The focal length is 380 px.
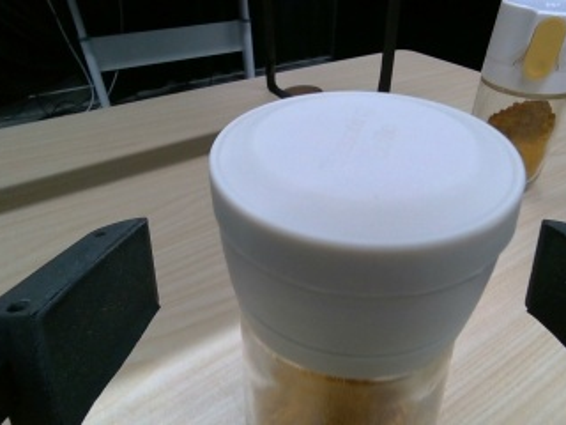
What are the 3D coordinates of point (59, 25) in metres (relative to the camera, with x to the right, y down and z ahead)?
(-0.998, -0.835, 1.755)

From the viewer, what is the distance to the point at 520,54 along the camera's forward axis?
0.225 meters

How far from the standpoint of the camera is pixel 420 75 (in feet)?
1.790

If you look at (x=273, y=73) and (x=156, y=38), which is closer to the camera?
(x=273, y=73)

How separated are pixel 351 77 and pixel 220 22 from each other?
162.1 centimetres

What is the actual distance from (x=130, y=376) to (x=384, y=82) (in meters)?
0.279

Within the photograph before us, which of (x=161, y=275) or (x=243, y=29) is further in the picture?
(x=243, y=29)

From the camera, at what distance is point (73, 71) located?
1.950 m

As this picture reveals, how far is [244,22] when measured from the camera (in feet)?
6.246

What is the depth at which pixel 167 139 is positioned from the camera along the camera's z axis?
394mm

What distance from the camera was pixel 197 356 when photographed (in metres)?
0.183

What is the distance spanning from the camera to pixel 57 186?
324mm

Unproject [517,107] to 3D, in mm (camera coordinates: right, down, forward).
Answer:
(156, -70, 244)

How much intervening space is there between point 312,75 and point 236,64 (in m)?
1.868

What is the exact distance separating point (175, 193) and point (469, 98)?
1.239 feet

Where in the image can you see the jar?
(365,257)

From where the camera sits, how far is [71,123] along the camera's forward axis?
433 mm

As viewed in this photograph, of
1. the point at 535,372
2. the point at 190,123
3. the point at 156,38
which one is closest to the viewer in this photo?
the point at 535,372
